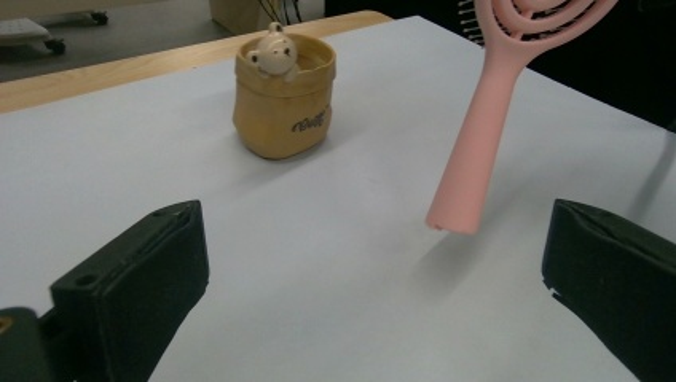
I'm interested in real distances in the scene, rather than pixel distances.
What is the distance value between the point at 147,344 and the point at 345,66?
0.414m

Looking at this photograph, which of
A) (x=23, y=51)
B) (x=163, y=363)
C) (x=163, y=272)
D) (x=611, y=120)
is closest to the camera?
(x=163, y=272)

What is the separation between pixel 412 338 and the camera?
0.202 metres

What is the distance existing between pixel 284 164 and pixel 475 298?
177 millimetres

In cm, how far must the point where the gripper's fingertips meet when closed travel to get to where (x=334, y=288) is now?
11.8

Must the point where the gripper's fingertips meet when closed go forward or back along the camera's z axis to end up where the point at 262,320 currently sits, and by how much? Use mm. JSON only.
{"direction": "forward", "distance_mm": 85}

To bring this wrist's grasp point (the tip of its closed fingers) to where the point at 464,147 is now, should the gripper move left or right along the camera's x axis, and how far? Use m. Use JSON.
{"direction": "right", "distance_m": 0.062}

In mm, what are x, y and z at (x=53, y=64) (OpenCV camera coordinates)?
(-1198, -534, 1443)

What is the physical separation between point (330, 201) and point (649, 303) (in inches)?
8.48

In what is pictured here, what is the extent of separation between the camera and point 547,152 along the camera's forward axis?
0.352 m

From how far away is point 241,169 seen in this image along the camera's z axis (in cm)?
28.2

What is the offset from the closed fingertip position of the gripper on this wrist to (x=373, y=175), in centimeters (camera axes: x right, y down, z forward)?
(2.1, -2.0, 18.2)

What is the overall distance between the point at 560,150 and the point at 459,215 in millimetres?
234

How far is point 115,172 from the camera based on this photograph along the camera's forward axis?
263 millimetres

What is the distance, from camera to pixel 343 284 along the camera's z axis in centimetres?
22.1

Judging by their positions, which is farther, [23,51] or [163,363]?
[23,51]

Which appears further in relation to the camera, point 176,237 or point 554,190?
point 554,190

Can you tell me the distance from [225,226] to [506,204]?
226 millimetres

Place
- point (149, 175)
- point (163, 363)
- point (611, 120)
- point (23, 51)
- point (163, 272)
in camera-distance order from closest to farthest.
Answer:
point (163, 272) → point (163, 363) → point (149, 175) → point (611, 120) → point (23, 51)

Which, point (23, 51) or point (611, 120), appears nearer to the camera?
point (611, 120)

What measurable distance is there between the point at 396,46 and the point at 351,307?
1.321ft

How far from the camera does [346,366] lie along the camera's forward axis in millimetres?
186

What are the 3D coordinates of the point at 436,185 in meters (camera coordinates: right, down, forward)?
(0.084, -0.005, 0.297)

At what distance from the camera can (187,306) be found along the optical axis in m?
0.079

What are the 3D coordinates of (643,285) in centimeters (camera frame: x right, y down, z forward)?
(5.7, 1.8, 6.5)

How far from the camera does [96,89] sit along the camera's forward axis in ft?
1.196

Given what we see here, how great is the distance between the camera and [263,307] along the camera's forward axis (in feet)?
0.668
